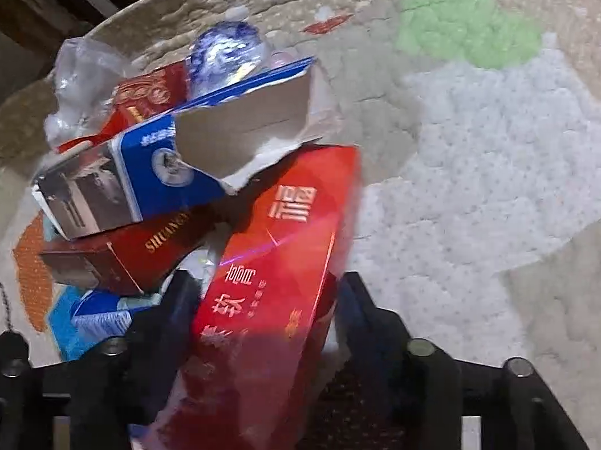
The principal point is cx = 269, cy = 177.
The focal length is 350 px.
> I need the 3D location of the red packet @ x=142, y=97 in the camera's coordinate frame (x right, y down, z forward). What is it in centimeters?
(-7.9, -5.8, 21.3)
